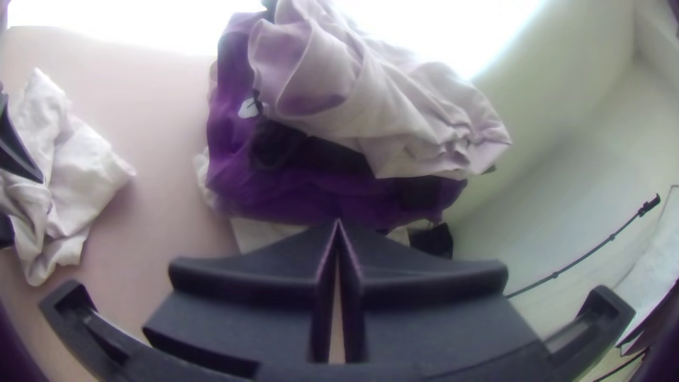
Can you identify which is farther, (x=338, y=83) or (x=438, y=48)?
(x=438, y=48)

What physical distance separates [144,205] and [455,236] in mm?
1787

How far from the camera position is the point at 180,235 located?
0.645 feet

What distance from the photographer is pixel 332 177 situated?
19.7 cm

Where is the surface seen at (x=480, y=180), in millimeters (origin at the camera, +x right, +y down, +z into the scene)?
(763, 101, 1166)

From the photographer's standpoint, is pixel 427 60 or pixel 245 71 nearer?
pixel 245 71

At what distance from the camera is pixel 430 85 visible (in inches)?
10.15

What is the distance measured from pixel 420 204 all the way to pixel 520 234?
4.568 feet

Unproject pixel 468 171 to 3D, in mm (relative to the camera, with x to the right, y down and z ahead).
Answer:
(139, 10, 238)

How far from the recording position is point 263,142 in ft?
0.533

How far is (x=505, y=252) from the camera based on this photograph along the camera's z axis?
1186 mm

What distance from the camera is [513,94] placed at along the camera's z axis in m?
0.718

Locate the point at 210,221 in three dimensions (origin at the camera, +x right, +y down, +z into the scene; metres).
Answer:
(-0.137, 0.063, 0.225)

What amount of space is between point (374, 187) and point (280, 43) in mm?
145

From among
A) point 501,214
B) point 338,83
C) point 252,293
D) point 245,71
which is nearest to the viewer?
point 252,293

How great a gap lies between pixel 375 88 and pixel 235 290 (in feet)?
0.486

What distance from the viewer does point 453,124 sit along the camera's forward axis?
0.789 ft

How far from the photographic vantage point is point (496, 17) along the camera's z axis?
1.601 ft

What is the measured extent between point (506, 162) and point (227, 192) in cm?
129.4

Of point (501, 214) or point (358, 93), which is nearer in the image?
point (358, 93)

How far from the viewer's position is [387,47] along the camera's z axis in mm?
266

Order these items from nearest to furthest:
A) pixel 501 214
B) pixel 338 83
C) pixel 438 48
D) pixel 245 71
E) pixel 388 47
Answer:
pixel 338 83, pixel 245 71, pixel 388 47, pixel 438 48, pixel 501 214

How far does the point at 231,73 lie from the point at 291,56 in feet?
0.358
